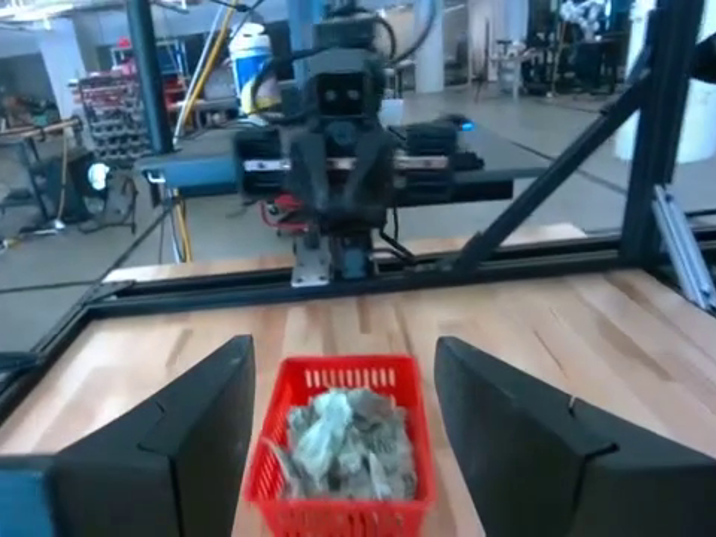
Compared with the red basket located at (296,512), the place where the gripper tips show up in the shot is higher.
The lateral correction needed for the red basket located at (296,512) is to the left.
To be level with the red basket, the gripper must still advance 12.1 centimetres.
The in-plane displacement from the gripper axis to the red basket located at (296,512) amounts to 1.4 centimetres to the left and 17.2 centimetres down.
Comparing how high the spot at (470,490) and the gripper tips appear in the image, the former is lower.
